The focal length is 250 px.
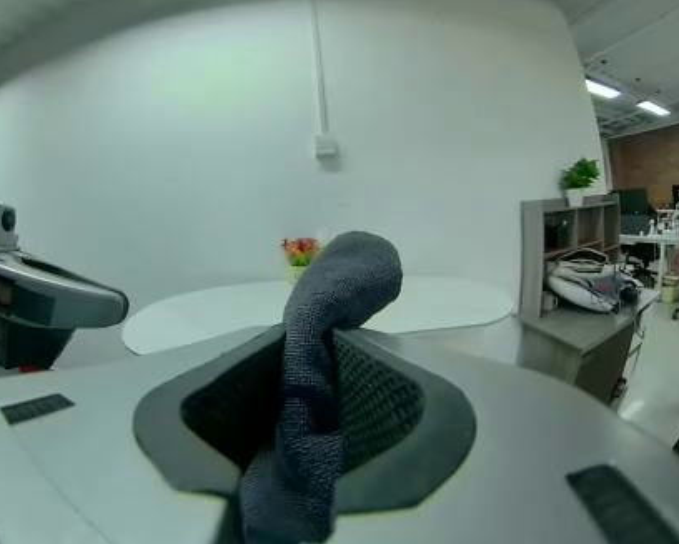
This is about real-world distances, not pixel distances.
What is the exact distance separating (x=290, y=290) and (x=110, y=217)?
1.001 metres

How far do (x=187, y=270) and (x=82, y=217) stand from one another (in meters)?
0.709

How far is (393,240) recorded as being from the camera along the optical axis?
44.98 inches

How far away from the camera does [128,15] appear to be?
0.650 m

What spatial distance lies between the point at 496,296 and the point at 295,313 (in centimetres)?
84.8

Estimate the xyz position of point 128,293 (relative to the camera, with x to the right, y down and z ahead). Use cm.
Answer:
(-105.2, 16.7, 104.9)

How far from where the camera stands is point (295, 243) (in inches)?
39.60

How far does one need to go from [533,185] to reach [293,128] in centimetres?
133.9

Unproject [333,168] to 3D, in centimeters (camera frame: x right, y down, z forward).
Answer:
(-2.0, -44.9, 103.4)

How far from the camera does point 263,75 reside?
2.901 ft

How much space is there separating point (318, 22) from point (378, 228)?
42.55 inches

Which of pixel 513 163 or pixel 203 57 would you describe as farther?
pixel 513 163

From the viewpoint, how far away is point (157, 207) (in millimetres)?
973

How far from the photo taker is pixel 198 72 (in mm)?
835

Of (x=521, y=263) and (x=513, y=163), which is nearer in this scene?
(x=513, y=163)

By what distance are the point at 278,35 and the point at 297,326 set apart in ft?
4.522

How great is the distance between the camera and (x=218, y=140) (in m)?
0.938

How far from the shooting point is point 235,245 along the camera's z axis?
1061 mm

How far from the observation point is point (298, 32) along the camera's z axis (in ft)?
2.764

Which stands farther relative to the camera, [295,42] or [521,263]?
[521,263]

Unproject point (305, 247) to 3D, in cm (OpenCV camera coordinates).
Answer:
(-13.5, -9.7, 99.2)
